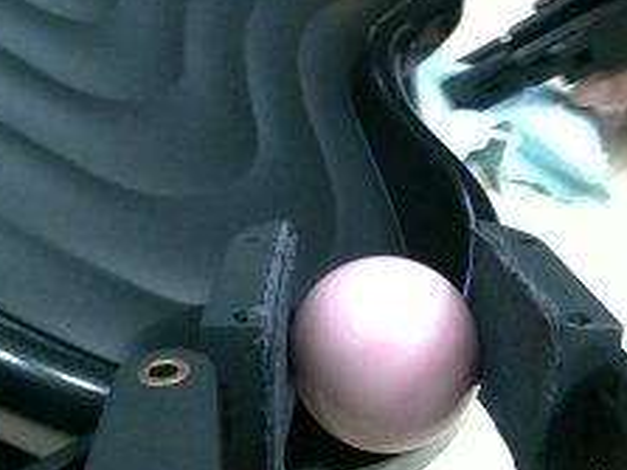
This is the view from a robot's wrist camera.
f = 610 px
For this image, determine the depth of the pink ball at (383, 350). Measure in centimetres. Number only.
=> 8.9
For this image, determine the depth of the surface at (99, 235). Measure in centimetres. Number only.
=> 13.1
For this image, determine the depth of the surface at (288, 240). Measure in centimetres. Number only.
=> 10.4
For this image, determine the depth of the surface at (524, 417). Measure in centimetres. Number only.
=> 8.0
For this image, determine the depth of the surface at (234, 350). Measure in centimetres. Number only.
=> 7.5
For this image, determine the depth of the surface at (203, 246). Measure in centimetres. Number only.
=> 15.0
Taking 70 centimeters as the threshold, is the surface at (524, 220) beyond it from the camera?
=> No.
